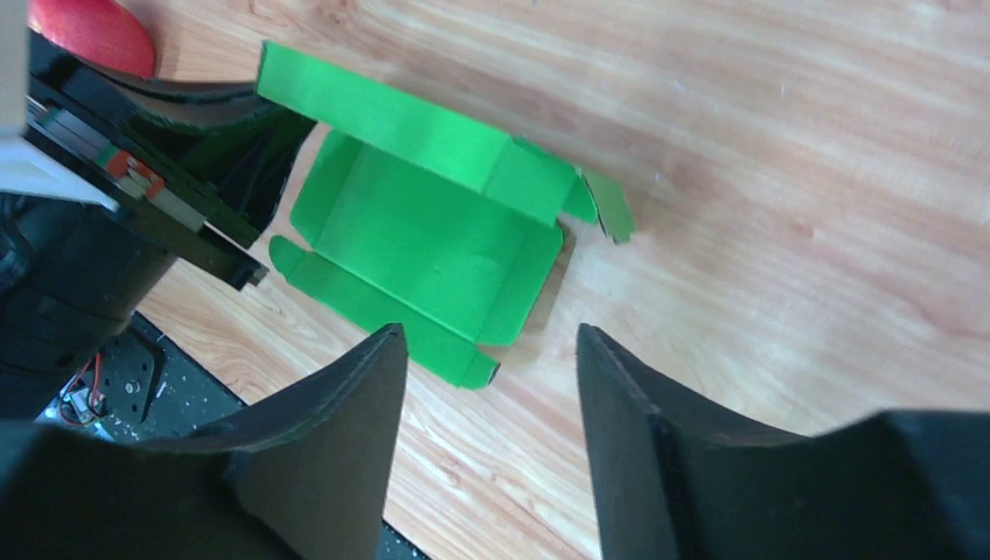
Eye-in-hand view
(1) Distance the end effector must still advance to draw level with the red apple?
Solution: About 249 millimetres, forward only.
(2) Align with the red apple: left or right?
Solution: Easy: left.
